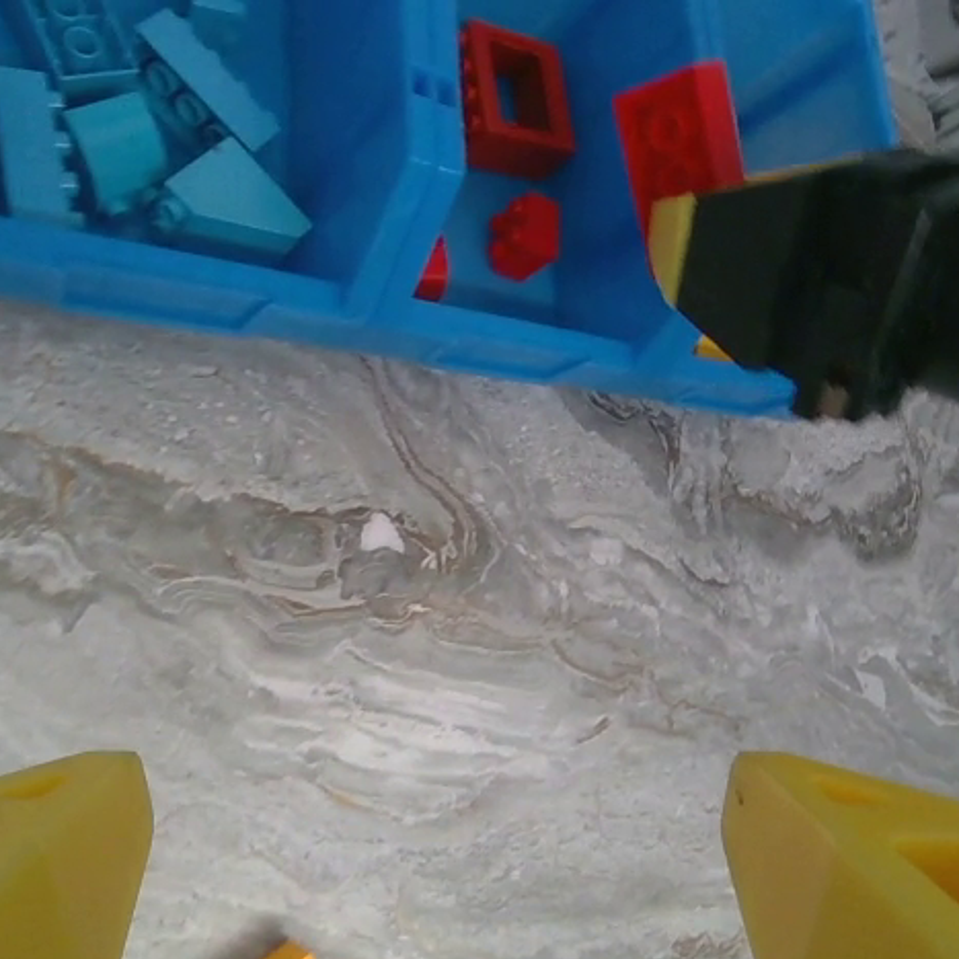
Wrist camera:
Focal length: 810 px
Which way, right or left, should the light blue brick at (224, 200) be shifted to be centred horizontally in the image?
right
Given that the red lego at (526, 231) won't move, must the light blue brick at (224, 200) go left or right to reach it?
right
